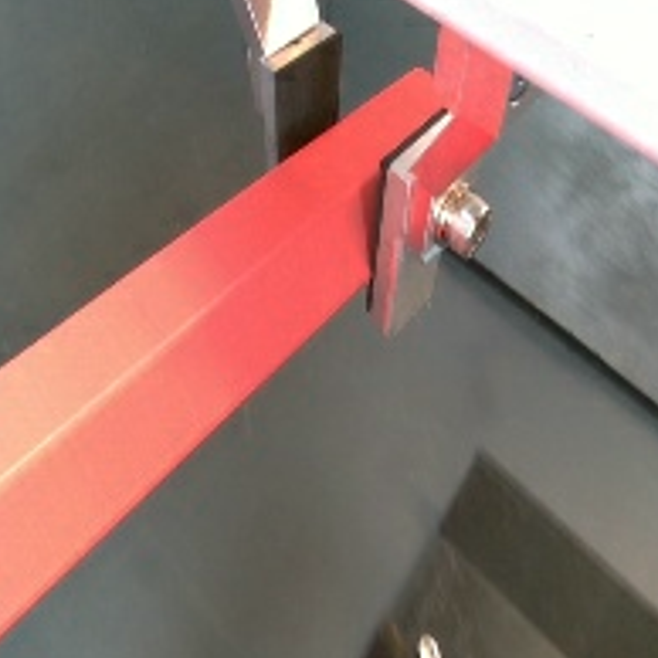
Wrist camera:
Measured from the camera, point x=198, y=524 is 27.7 cm away.
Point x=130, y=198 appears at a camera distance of 32.9 cm.
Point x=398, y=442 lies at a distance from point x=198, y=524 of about 12.0 cm.
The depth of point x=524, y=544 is 26.5 cm.
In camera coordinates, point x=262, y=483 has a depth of 29.3 cm.
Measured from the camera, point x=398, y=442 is 31.5 cm away.
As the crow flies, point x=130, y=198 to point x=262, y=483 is 15.7 cm.
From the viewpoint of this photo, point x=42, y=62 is 29.6 cm away.
